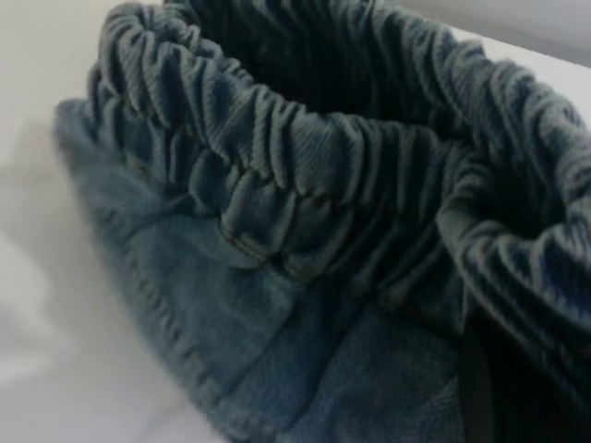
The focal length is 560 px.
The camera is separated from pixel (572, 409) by 3.6 inches.
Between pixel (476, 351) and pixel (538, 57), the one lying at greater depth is pixel (538, 57).
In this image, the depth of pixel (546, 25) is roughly 29.2 inches.
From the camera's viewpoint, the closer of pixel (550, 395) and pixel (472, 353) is pixel (550, 395).
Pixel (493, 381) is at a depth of 3.9 inches.
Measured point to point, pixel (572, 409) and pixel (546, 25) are 30.1 inches apart.
